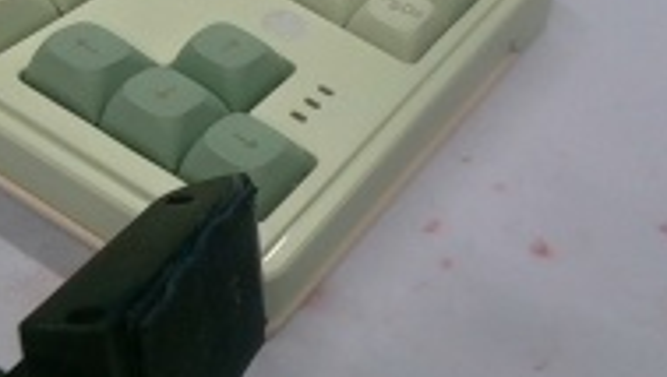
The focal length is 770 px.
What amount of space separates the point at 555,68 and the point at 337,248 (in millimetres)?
108

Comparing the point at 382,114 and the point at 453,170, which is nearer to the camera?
the point at 382,114

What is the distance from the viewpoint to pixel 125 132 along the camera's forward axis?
0.155 meters

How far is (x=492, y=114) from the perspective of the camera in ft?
0.694

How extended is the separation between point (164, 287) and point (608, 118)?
176 millimetres

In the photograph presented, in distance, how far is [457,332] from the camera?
6.45 inches

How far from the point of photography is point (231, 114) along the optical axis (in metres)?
0.155

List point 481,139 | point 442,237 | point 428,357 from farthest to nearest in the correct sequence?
point 481,139, point 442,237, point 428,357

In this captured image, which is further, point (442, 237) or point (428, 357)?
point (442, 237)

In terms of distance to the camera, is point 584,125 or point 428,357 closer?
point 428,357

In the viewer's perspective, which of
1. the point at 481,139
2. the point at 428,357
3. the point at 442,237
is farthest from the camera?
the point at 481,139

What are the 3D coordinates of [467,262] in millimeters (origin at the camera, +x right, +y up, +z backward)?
(32, -17, -177)

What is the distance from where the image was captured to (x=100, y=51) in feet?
0.528

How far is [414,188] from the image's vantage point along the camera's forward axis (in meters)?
0.189

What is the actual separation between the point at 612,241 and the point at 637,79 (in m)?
0.073

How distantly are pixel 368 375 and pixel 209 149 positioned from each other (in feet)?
0.176

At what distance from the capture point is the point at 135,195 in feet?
0.493

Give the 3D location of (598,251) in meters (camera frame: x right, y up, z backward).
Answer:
(0.067, -0.016, -0.185)

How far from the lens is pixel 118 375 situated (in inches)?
2.72

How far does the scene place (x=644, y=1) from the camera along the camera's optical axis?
26.6cm

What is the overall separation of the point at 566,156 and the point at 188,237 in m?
0.144

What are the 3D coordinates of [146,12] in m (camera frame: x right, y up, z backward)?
(-0.040, 0.039, -0.180)

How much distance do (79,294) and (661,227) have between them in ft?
0.533
